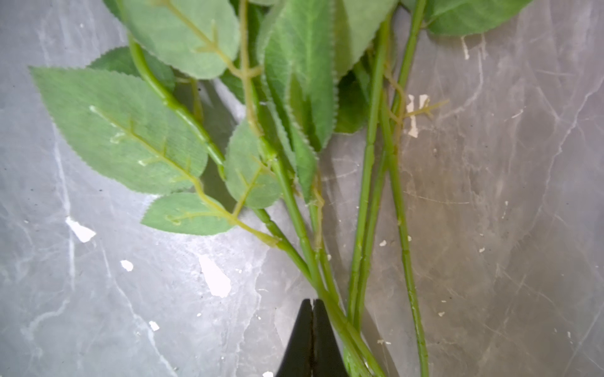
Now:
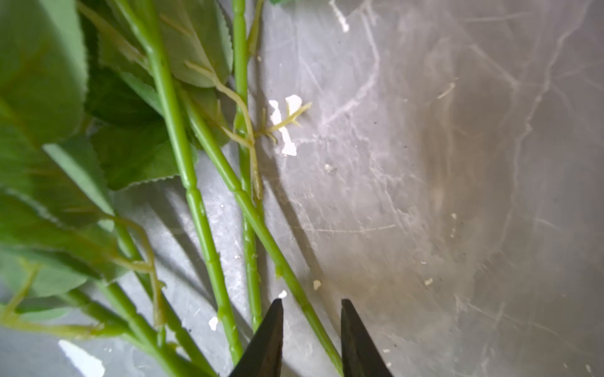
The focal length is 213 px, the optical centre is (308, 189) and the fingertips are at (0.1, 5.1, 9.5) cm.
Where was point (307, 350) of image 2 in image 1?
[389, 292]
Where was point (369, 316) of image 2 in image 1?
[438, 271]
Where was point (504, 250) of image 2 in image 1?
[532, 234]
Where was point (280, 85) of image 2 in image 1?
[418, 85]
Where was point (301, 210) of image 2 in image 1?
[411, 179]
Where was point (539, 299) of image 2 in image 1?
[547, 275]
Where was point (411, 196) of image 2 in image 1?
[483, 183]
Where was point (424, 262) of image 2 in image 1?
[481, 234]
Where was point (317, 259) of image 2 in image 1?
[413, 219]
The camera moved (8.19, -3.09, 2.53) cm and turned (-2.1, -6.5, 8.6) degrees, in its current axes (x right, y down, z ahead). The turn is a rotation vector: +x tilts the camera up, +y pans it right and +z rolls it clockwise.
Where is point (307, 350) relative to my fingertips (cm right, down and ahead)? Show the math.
Same point in image 1: (389, 292)
Lens distortion: small
Corrected for the turn = (389, 292) rotated by (2.1, 6.5, -8.6) degrees = (431, 272)
Shift in x = 431 - 307 = 124 px
Pixels from centre = 431 - 308 = 123 px
Depth = (focal length * move right - pixels from centre * move ahead) / shift = (213 * 8.19 - 123 * 2.53) / 124 = (1744.47 - 311.19) / 124 = 1433.28 / 124 = 11.6 cm
Right of the camera ~ -0.1 cm
Down from the camera ~ 8.3 cm
From the fingertips = (right, down, depth) - fingertips = (-0.1, 8.3, 11.6) - (0.1, 5.1, 9.5) = (-0.2, 3.2, 2.1) cm
Would the fingertips close on that exact spot? no
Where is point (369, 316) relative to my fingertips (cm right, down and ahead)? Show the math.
Same point in image 1: (438, 271)
Lens distortion: small
Corrected for the turn = (438, 271) rotated by (2.1, 6.5, -8.6) degrees = (483, 245)
Shift in x = 483 - 369 = 114 px
Pixels from centre = 483 - 308 = 175 px
Depth = (focal length * move right - pixels from centre * move ahead) / shift = (213 * 8.19 - 175 * 2.53) / 114 = (1744.47 - 442.75) / 114 = 1301.72 / 114 = 11.4 cm
Right of the camera ~ 3.3 cm
Down from the camera ~ 6.4 cm
From the fingertips = (right, down, depth) - fingertips = (3.3, 6.4, 11.4) - (0.1, 5.1, 9.5) = (3.2, 1.3, 1.9) cm
Would the fingertips close on that exact spot? no
